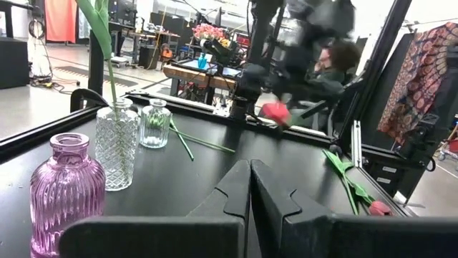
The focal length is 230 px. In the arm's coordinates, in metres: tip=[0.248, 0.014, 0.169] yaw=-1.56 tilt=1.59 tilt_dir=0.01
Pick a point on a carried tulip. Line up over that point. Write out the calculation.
Carried tulip: at (275, 112)
Where the gripper would land: below the image
Gap right in the image ≈ 0.084 m
Gap up in the image ≈ 0.330 m
Image right, in the arm's axes = (cos(yaw), sin(yaw)) = (cos(-1.56), sin(-1.56)) = (0.011, -1.000)
Image up, in the arm's axes = (-sin(yaw), cos(yaw)) = (1.000, 0.011)
Move = gap right × image right + gap up × image up = 0.084 × (0.011, -1.000) + 0.330 × (1.000, 0.011) = (0.331, -0.080) m
New position = tip + move = (0.248, 0.014) + (0.331, -0.080) = (0.579, -0.066) m
Distance to move = √(0.331² + (-0.080)²) = 0.341 m
Already lined up (within 0.02 m)? 0.341 ≥ 0.02, so no
